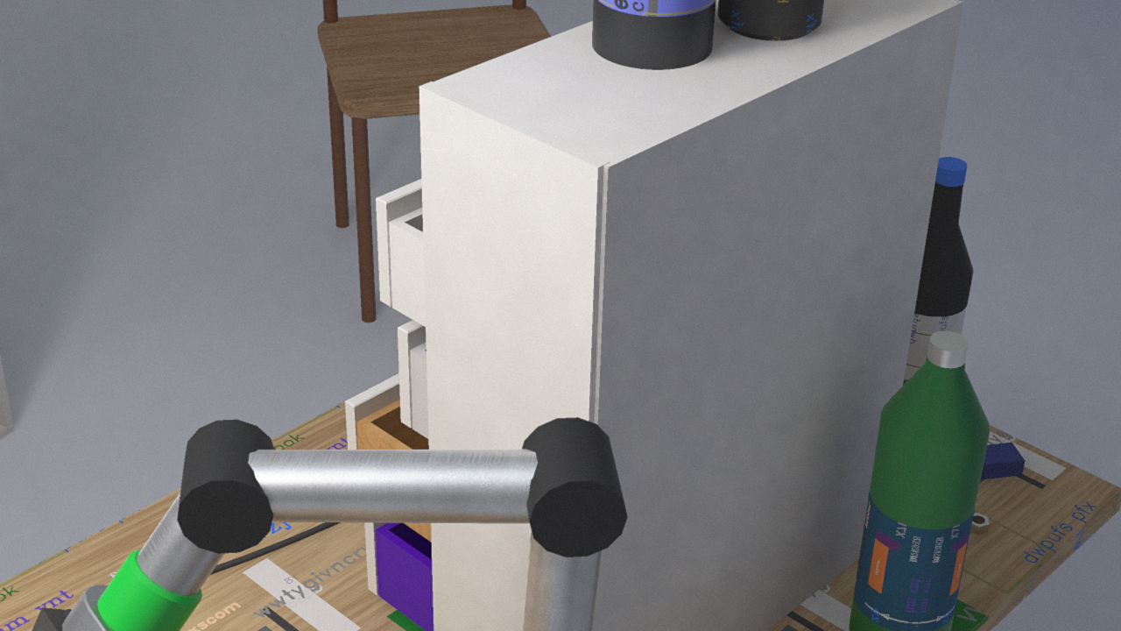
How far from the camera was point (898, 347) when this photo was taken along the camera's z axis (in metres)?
1.453

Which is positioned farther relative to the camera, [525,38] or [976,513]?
[525,38]

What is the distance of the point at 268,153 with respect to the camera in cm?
378.8

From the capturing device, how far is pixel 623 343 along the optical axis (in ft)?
3.726

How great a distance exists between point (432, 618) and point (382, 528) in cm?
8.9

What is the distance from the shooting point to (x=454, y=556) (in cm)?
134.1

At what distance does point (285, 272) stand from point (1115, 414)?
1.616 meters

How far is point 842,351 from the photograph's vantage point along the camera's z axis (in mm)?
1378

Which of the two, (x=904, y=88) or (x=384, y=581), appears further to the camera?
(x=384, y=581)

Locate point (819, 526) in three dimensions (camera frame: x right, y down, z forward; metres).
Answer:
(0.230, 0.188, 1.478)

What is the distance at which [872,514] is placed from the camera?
4.584 feet

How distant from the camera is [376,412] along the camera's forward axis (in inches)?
55.86

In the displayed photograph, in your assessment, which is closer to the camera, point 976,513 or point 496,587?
point 496,587

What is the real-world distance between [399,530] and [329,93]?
2.008 meters

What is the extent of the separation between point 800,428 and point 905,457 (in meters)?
0.090

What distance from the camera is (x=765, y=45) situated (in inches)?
47.85

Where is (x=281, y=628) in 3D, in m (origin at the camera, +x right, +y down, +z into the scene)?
(-0.247, 0.278, 1.472)
